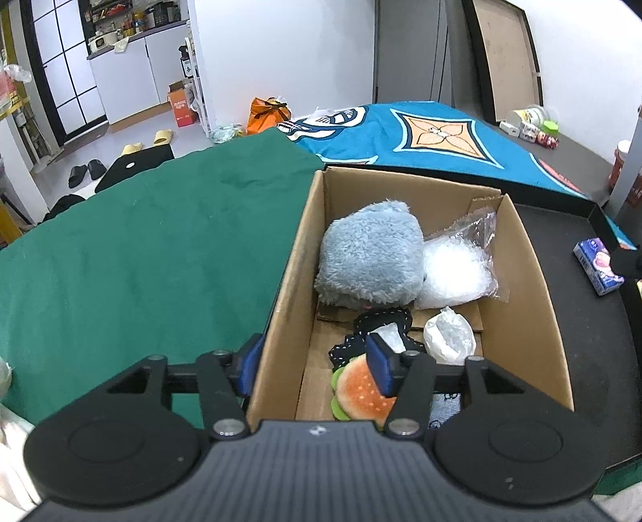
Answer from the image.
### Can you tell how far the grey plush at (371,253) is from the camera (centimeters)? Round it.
18 centimeters

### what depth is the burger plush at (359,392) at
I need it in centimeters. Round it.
16 centimeters

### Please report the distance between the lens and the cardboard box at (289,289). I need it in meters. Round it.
0.14 meters

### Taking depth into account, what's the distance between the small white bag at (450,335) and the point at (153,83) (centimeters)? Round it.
253 centimeters

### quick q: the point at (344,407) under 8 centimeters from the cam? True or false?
false

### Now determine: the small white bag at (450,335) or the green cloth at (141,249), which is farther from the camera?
the green cloth

